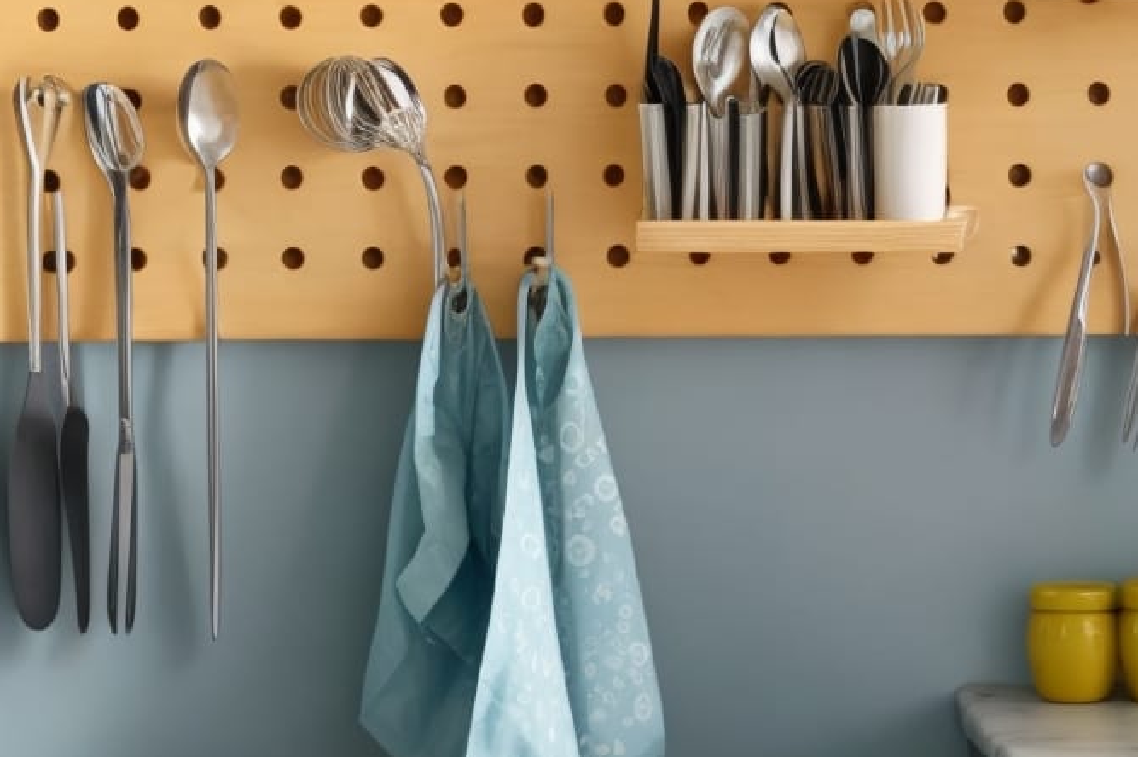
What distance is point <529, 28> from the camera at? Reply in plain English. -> It's about 1.8 m away.
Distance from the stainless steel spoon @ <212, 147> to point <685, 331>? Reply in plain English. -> 0.3 m
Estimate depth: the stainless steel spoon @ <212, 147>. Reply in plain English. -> Roughly 1.8 m.
